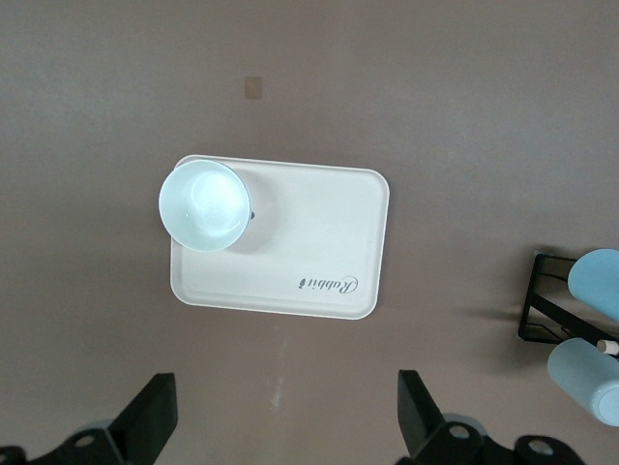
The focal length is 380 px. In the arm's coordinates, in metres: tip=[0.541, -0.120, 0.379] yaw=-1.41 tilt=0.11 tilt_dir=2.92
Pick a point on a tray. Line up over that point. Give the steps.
Tray: pixel (319, 243)
Going straight down, the gripper lands at: (316, 229)
Offset right in the image ≈ 0.005 m
Offset up in the image ≈ -0.021 m
Image right, in the arm's axes = (cos(yaw), sin(yaw)) = (cos(-1.41), sin(-1.41)) = (0.160, -0.987)
Image up, in the arm's axes = (-sin(yaw), cos(yaw)) = (0.987, 0.160)
Move = offset right × image right + offset up × image up = 0.005 × (0.160, -0.987) + (-0.021) × (0.987, 0.160) = (-0.020, -0.008) m
Target = tip + move = (0.541, -0.120) + (-0.020, -0.008) = (0.521, -0.128) m
Distance to move = √((-0.020)² + (-0.008)²) = 0.022 m
Lined up to begin with (within 0.02 m)? 0.022 ≥ 0.02, so no
